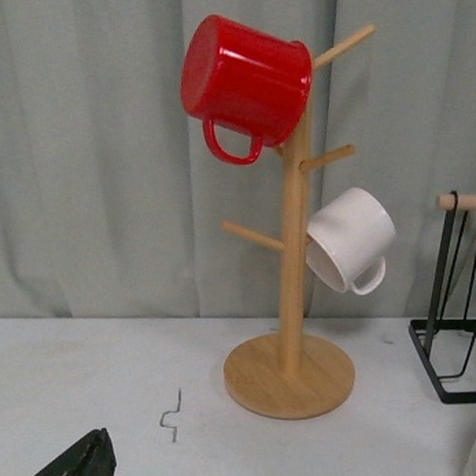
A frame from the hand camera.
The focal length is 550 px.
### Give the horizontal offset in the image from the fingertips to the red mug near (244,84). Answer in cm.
3.0 cm to the left

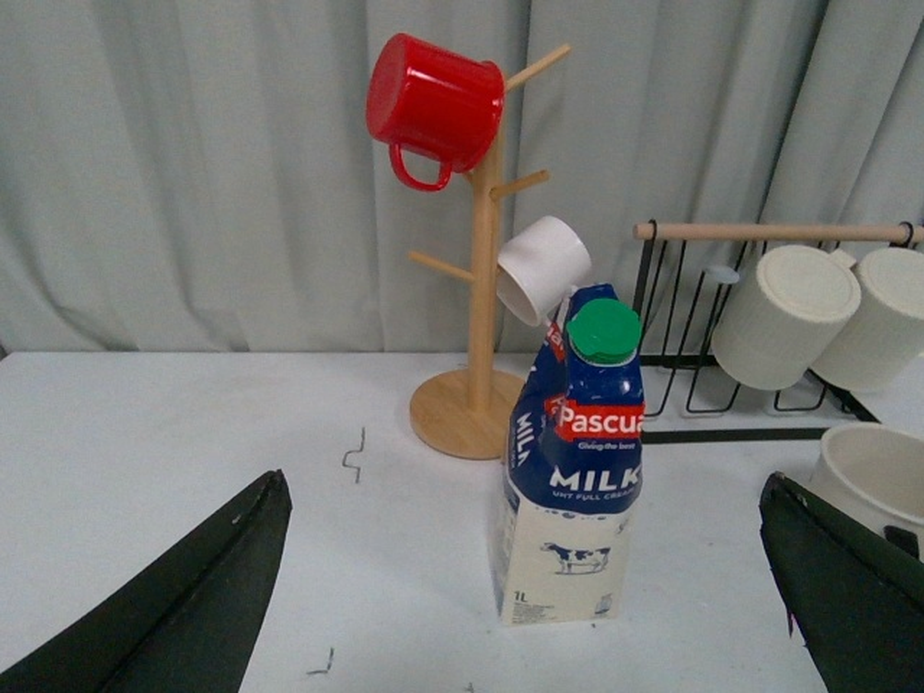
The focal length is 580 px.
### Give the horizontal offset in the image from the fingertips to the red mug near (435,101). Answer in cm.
2.5 cm to the left

